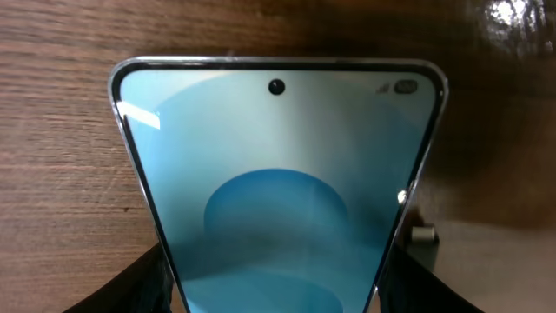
the spot at (366, 284) or the spot at (271, 104) farther away - the spot at (366, 284)
the spot at (513, 155) z distance from camera - 3.7 in
the spot at (492, 196) observed depth - 4.1 in
estimated depth of the spot at (367, 241) - 3.1 in
the spot at (492, 196) to the spot at (271, 104) straight line - 3.8 in
